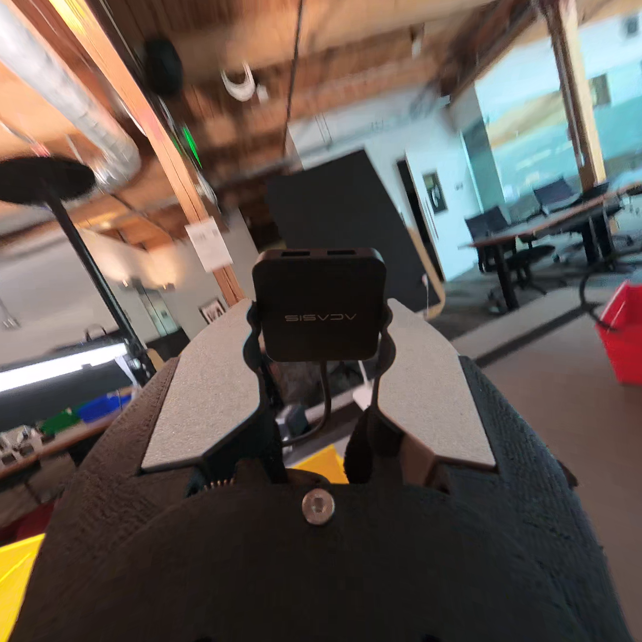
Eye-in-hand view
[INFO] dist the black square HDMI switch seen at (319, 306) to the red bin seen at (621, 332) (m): 0.52
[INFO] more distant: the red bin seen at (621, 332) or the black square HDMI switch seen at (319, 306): red bin
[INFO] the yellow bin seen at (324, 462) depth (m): 0.37
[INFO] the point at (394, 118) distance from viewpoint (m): 4.49
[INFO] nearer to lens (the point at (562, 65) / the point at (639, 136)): point at (562, 65)
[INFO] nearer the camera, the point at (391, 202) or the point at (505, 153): point at (391, 202)
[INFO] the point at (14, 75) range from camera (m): 2.23
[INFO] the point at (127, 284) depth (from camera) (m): 4.63
